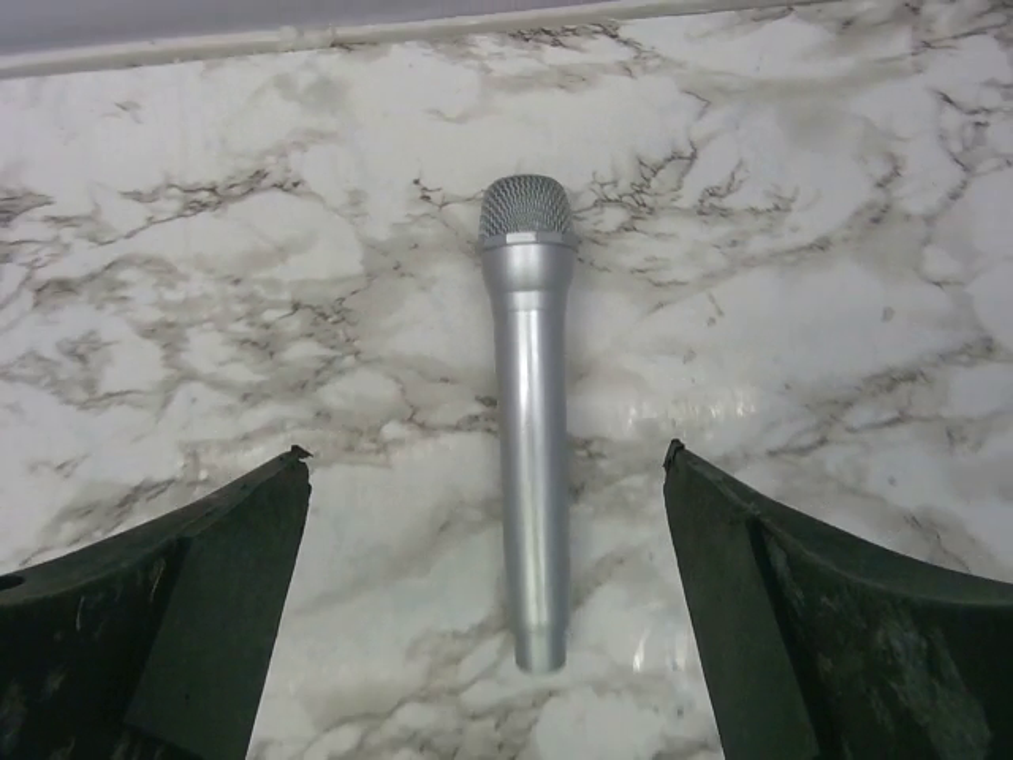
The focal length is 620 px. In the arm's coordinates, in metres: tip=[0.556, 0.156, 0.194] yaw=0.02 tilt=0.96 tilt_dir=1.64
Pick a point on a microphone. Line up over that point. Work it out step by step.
Microphone: at (531, 414)
Going straight down, the gripper lands at: (518, 452)
Offset right in the image: about 0.006 m
Offset up in the image: about 0.018 m
Image right, in the arm's axes = (cos(yaw), sin(yaw)) = (cos(0.02), sin(0.02)) = (1.000, 0.020)
Image up, in the arm's axes = (-sin(yaw), cos(yaw)) = (-0.020, 1.000)
Move = offset right * image right + offset up * image up = 0.006 * (1.000, 0.020) + 0.018 * (-0.020, 1.000) = (0.006, 0.018) m
Target = tip + move = (0.556, 0.156) + (0.006, 0.018) = (0.562, 0.174) m
Length of the move = sqrt(0.006^2 + 0.018^2) = 0.019 m
Lined up before moving (within 0.02 m)? 0.019 < 0.02, so yes
